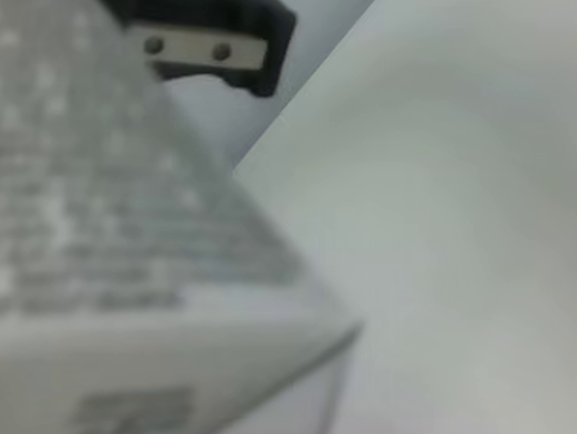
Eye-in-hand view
the spot at (574, 241) further than 80 cm from cam
[1] Yes
[2] No
Answer:
2
Length of the straight line joining the spot at (453, 266) and the spot at (454, 389)?
[1] 2.3 cm
[2] 12.7 cm
[3] 7.2 cm
[4] 4.1 cm
Answer:
3
From this vantage point, how far off is the spot at (454, 389)?
[1] 52.2 cm
[2] 24.3 cm
Answer:
1
what depth is the spot at (453, 266) at
[1] 32.5 cm
[2] 176.8 cm
[3] 100.5 cm
[4] 57.1 cm
Answer:
4
Depth reading at the spot at (417, 347)?
[1] 83.5 cm
[2] 55.8 cm
Answer:
2
Estimate the camera's range to the spot at (517, 323).
[1] 170.0 cm
[2] 51.5 cm
[3] 93.6 cm
Answer:
2
